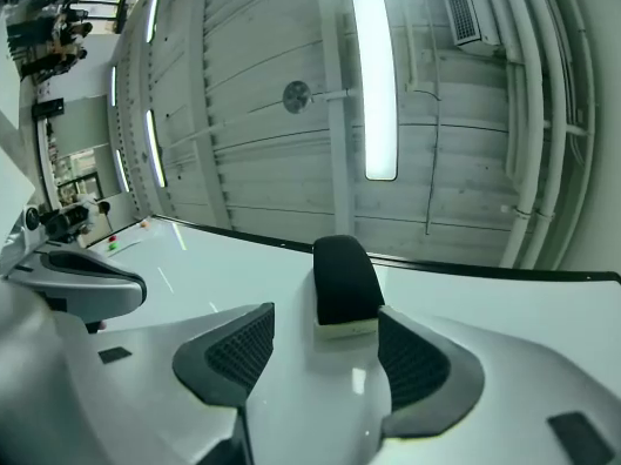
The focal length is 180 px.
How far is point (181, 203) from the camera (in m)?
2.775
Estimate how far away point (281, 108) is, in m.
1.166
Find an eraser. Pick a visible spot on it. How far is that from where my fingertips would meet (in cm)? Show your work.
Where the fingertips would meet: pixel (311, 300), depth ≈ 10.7 cm
Eraser: pixel (344, 276), depth ≈ 14.3 cm
Ahead = object depth − fingertip depth = 14.3 − 10.7 = 3.6 cm
Right of the fingertips ≈ 2.5 cm
Down from the fingertips ≈ -0.3 cm
Total distance = √(ahead² + right² + down²) = √(3.6² + 2.5² + (-0.3)²) = 4.4 cm
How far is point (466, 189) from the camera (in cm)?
107.0
